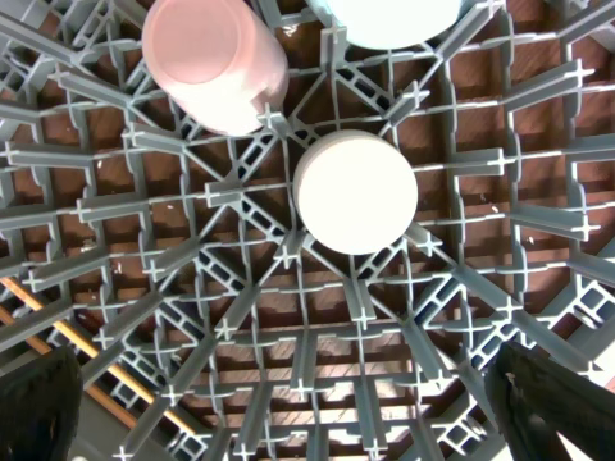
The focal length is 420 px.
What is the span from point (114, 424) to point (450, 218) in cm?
29.7

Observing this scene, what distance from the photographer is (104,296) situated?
1.013ft

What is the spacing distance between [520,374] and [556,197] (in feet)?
0.850

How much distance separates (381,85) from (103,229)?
0.765 ft

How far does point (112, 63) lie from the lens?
11.59 inches

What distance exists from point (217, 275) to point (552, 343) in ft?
0.725

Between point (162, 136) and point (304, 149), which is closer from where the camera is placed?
point (162, 136)

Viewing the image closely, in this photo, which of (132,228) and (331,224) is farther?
(132,228)

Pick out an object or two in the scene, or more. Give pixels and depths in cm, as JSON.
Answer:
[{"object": "pink cup", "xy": [214, 58], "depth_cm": 19.0}]

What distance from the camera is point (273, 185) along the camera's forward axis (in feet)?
0.977

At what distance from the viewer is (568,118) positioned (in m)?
0.280

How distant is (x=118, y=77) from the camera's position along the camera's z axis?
290 millimetres

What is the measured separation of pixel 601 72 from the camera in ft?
0.944

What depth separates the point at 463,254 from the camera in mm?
296

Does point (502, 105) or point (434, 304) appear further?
point (434, 304)

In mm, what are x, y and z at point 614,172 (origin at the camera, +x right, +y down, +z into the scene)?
(209, -40, 296)

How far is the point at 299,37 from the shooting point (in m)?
0.290

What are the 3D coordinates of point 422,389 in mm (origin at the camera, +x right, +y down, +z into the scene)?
(86, 120, 320)
